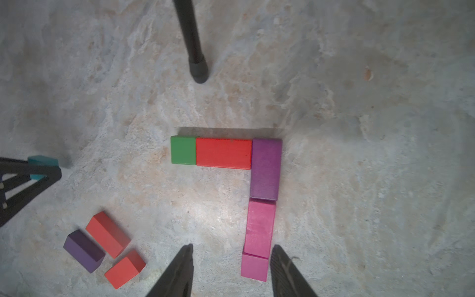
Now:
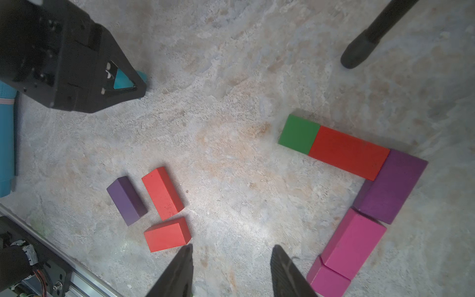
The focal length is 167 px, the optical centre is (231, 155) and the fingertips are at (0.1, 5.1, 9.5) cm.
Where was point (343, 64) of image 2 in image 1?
[196, 81]
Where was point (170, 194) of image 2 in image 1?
[112, 233]
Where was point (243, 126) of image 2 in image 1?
[148, 156]
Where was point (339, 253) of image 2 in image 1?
[252, 238]
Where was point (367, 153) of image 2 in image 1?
[236, 148]
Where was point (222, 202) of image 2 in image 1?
[157, 225]
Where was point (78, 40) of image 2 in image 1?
out of view
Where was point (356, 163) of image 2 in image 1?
[233, 159]
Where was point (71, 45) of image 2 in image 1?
out of view
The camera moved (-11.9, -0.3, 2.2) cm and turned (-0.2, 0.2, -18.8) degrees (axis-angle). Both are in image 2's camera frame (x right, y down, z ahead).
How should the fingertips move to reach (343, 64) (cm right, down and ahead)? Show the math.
Same point in image 1: (196, 81)
Lens distortion: small
Without the rotation = (196, 81) rotated by (0.2, -0.2, 18.8) degrees = (221, 73)
Disparity in x = 221 - 343 = -122 px
Pixels from centre = 221 - 231 = -10 px
Depth = (focal length × move right - pixels from centre × move ahead) / disparity = (167 × (-11.9) - (-10) × 2.2) / (-122) = (-1987.3 - (-22)) / (-122) = -1965.3 / (-122) = 16.1 cm
Right of the camera ≈ 10.9 cm
Down from the camera ≈ -8.2 cm
Offset = (right, down, depth) - fingertips = (10.9, -8.2, 16.1) - (0.1, 5.1, 9.5) = (10.8, -13.3, 6.6) cm
Between the fingers? no
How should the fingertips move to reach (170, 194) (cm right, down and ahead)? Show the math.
Same point in image 1: (112, 233)
Lens distortion: small
Without the rotation = (112, 233) rotated by (0.2, -0.2, 18.8) degrees = (93, 190)
Disparity in x = 93 - 170 = -77 px
Pixels from centre = 93 - 231 = -138 px
Depth = (focal length × move right - pixels from centre × move ahead) / disparity = (167 × (-11.9) - (-138) × 2.2) / (-77) = (-1987.3 - (-303.6)) / (-77) = -1683.7 / (-77) = 21.9 cm
Right of the camera ≈ -7.9 cm
Down from the camera ≈ 4.8 cm
Offset = (right, down, depth) - fingertips = (-7.9, 4.8, 21.9) - (0.1, 5.1, 9.5) = (-8.0, -0.3, 12.4) cm
Between the fingers? no
